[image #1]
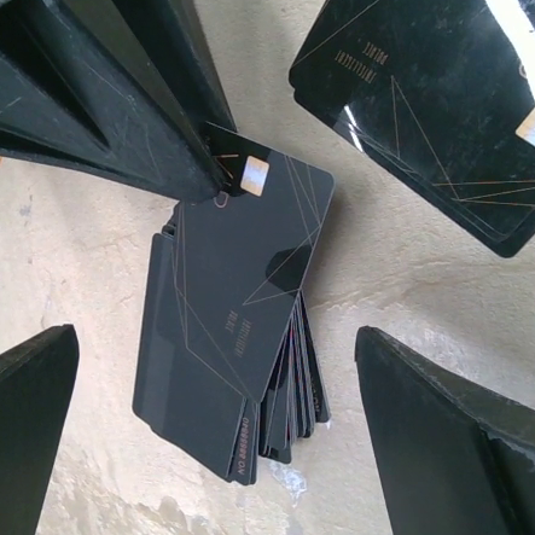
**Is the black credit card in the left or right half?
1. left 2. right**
2.

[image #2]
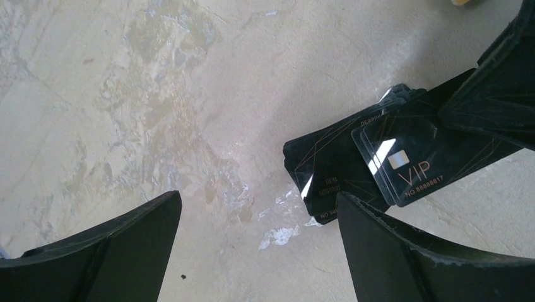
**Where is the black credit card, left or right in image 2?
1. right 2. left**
1.

